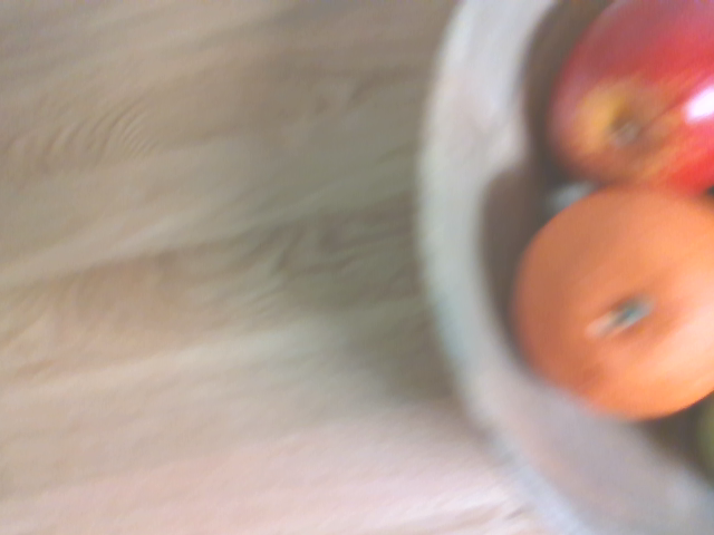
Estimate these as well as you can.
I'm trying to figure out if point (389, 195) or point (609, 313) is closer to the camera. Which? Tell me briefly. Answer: I'd say point (609, 313).
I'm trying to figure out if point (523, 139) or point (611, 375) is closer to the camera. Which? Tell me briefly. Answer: I'd say point (611, 375).
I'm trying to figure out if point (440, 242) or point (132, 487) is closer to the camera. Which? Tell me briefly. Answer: I'd say point (440, 242).
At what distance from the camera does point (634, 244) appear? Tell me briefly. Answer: That's 205 millimetres.
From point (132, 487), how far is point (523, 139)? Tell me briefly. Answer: I'd say 237 millimetres.
